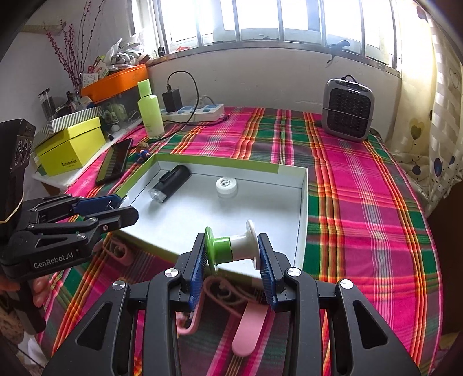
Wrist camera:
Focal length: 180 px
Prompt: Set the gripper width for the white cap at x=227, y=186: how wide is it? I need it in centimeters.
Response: 2.7 cm

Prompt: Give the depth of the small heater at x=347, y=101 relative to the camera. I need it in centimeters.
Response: 26.7 cm

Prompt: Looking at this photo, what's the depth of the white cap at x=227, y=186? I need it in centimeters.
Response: 22.2 cm

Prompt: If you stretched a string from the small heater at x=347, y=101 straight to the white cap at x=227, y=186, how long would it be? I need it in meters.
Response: 0.305 m

